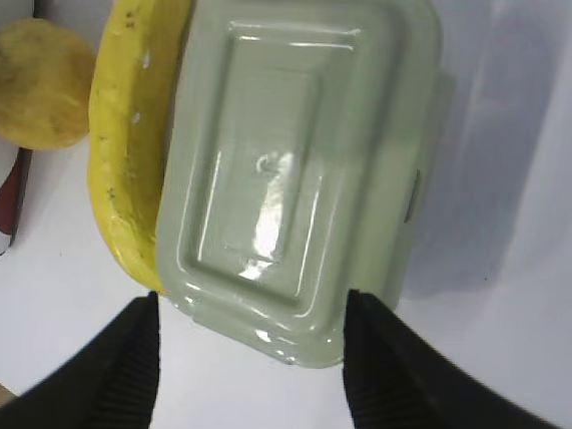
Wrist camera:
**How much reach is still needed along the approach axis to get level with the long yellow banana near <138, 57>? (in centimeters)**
16.3 centimeters

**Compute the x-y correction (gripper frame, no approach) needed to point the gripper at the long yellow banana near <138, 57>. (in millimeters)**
52 millimeters to the left; 46 millimeters up

